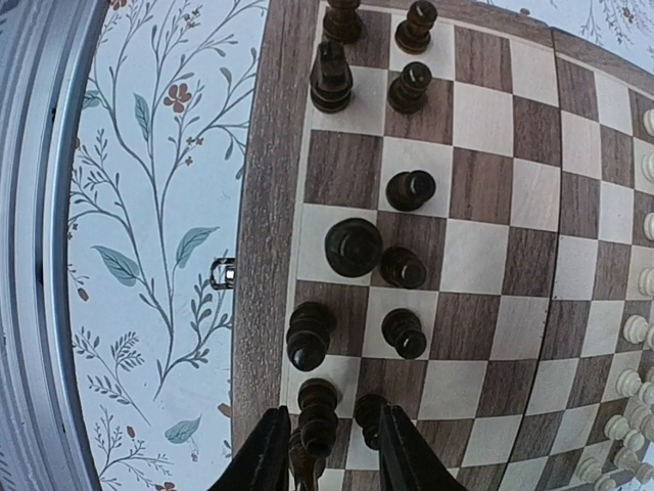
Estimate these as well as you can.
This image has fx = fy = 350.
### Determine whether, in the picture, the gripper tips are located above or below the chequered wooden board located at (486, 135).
Below

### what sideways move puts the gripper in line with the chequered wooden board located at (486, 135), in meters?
0.07 m to the right

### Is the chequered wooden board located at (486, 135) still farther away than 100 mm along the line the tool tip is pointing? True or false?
False

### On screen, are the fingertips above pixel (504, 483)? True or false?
True

